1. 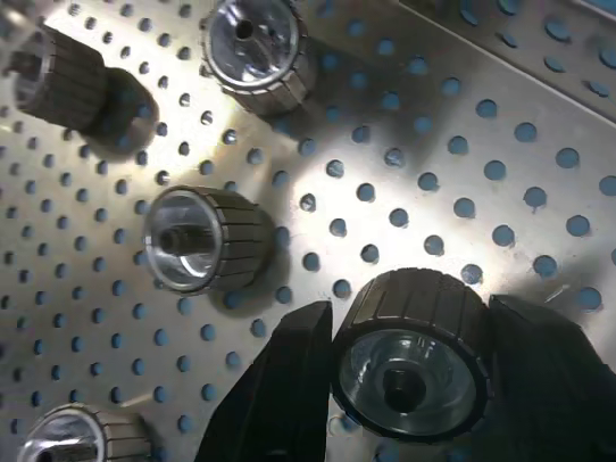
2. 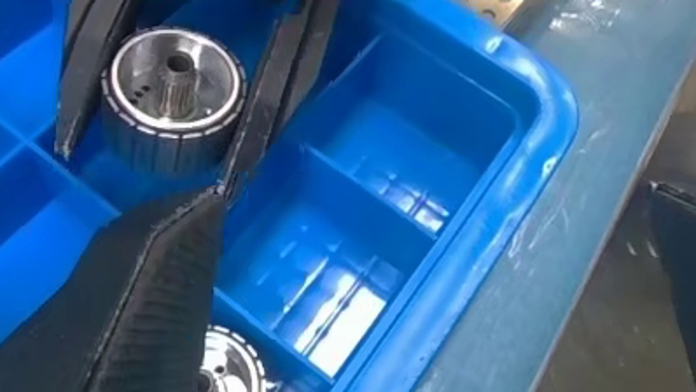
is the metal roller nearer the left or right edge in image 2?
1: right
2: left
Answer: 2: left
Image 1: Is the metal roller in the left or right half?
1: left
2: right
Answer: 1: left
